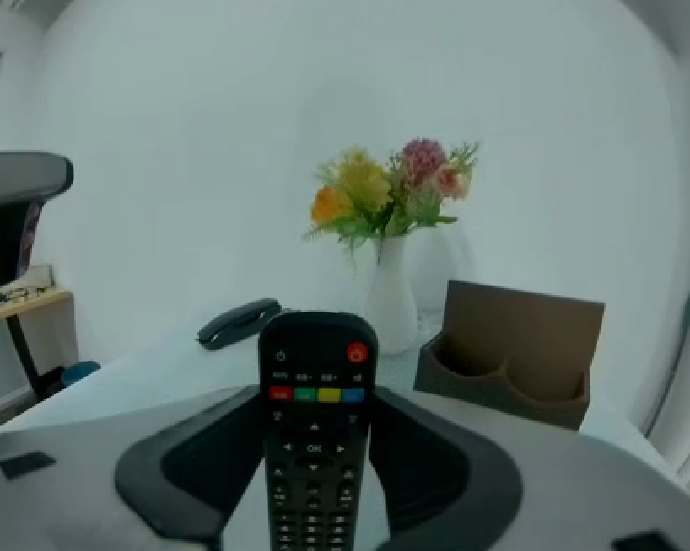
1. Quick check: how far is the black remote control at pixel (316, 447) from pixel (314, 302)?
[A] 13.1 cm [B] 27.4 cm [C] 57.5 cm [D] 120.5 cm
[C]
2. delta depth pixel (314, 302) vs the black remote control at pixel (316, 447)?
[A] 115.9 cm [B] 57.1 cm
[B]
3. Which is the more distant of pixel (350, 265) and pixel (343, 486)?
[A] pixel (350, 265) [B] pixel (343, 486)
[A]
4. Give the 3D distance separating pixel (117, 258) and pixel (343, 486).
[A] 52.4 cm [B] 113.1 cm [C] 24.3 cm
[B]
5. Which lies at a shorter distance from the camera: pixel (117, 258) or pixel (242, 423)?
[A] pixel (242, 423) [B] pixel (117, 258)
[A]
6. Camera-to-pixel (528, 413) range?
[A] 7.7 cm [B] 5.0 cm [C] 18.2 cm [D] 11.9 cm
[C]
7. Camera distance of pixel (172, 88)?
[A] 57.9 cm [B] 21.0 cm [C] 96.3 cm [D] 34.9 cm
[A]
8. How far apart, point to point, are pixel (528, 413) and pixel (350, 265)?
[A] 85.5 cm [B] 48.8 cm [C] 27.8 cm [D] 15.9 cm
[B]
